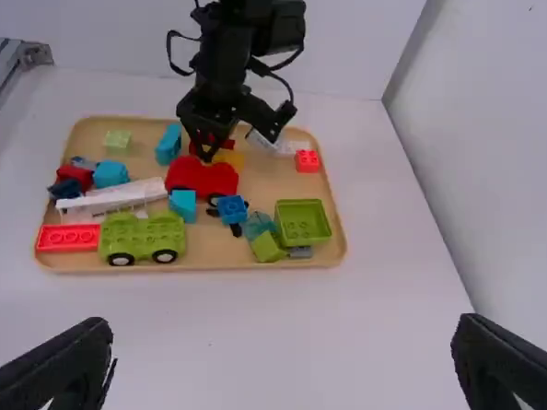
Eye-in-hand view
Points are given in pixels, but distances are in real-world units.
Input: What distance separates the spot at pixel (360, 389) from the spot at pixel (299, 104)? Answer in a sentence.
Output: The 3D distance between the spot at pixel (360, 389) and the spot at pixel (299, 104) comes to 19.8 inches.
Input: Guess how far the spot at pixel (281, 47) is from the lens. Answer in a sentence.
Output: The camera sees the spot at pixel (281, 47) at a depth of 16.4 inches.
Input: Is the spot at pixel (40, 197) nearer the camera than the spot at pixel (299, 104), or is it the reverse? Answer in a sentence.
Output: In the depth comparison of the spot at pixel (40, 197) and the spot at pixel (299, 104), the closer one is the spot at pixel (40, 197).
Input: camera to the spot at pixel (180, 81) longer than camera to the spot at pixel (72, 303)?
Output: Yes
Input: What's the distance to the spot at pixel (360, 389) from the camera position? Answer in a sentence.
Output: The spot at pixel (360, 389) appears at a camera distance of 15.2 inches.
